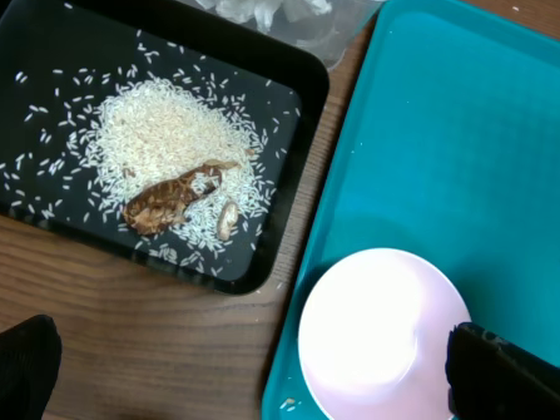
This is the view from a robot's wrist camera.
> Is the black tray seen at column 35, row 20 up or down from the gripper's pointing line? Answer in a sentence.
To aim directly at the black tray seen at column 35, row 20, the end effector must shift, in its own frame, up.
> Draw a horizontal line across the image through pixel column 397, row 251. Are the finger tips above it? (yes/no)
No.
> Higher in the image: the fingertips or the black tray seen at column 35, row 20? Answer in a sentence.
In the image, the black tray seen at column 35, row 20 appears higher than the fingertips.
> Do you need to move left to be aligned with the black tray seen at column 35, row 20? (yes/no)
Yes.
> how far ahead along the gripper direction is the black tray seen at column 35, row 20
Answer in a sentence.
The gripper's remaining advance to be level with the black tray seen at column 35, row 20 is 0.273 metres.
